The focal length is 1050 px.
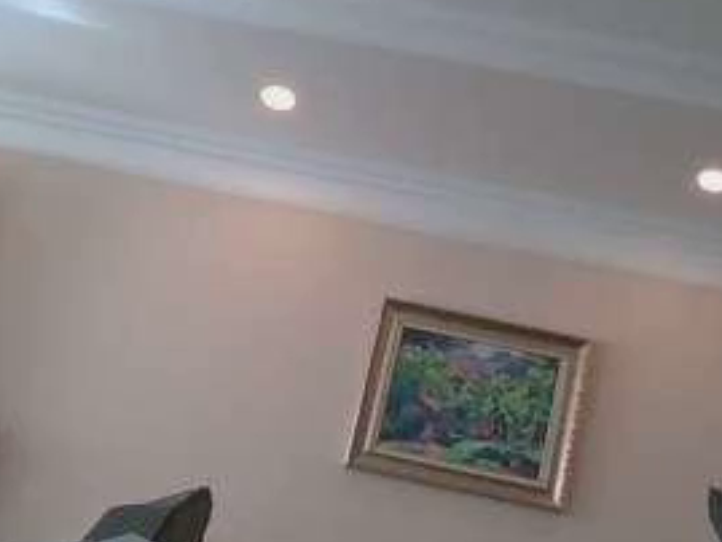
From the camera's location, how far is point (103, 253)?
12.702 ft

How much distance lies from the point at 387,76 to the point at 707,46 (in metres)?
0.943

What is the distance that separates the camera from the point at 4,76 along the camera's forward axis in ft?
12.814

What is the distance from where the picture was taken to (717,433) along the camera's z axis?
355.2cm

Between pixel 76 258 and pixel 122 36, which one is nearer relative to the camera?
pixel 122 36

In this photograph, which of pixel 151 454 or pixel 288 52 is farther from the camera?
pixel 151 454

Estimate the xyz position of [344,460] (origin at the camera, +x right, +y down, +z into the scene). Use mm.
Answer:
(-51, 645, 3595)

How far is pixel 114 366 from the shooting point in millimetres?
3739

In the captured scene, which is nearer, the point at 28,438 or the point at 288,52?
the point at 288,52

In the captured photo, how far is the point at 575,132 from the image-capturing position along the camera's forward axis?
327.1 cm

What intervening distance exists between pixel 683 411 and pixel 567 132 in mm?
1077

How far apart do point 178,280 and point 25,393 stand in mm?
657

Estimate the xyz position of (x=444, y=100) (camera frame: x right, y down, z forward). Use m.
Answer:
(0.263, -0.535, 3.272)

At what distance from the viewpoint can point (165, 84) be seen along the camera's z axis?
3652mm

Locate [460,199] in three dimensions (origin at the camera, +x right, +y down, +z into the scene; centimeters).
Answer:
(36.7, -26.3, 383.7)

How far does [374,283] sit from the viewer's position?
378.6cm

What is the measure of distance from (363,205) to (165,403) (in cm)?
100.3

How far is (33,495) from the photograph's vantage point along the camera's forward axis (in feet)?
11.867

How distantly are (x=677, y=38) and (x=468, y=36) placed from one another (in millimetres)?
581

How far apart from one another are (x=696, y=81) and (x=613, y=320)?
1.068 metres

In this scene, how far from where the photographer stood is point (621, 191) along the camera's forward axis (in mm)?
3620
